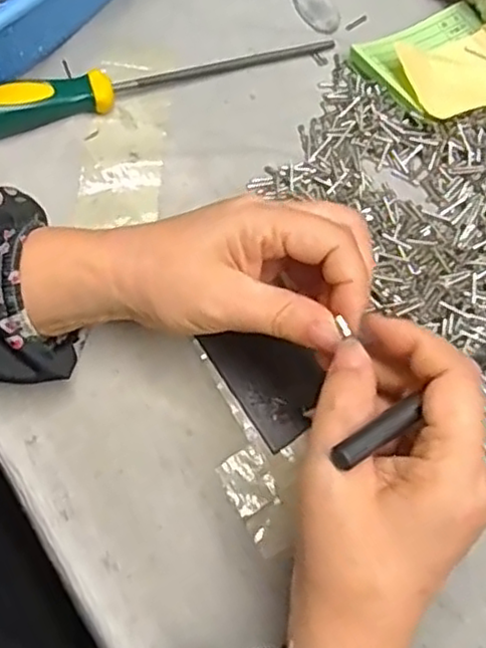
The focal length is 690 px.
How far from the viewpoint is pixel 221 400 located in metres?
0.34

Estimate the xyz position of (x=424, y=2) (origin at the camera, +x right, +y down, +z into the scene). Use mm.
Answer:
(125, -221, 460)

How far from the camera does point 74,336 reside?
33.5 centimetres

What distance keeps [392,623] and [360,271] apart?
123 millimetres

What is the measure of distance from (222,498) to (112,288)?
0.363ft

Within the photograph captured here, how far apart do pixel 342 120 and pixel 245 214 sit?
0.533 ft

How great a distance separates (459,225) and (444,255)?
0.073ft

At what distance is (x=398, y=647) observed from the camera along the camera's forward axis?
0.26 meters

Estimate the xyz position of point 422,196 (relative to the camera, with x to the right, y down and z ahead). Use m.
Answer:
(0.103, -0.074, 0.399)

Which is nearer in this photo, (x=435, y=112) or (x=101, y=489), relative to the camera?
(x=101, y=489)

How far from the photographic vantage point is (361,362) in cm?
27.0

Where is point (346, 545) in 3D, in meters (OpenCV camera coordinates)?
(0.034, 0.073, 0.247)

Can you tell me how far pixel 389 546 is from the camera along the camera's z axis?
244 millimetres

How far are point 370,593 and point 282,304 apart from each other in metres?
0.11

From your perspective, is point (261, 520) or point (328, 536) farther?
point (261, 520)

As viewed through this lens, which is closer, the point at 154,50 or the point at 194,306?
the point at 194,306

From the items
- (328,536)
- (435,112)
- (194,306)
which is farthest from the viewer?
(435,112)

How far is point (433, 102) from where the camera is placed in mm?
396

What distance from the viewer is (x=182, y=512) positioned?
0.33 metres

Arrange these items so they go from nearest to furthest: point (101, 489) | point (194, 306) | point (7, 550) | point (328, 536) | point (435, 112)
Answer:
point (328, 536), point (194, 306), point (101, 489), point (435, 112), point (7, 550)

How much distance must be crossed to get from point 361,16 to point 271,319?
0.27 metres

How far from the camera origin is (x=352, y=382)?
264 millimetres

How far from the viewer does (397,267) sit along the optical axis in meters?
0.37
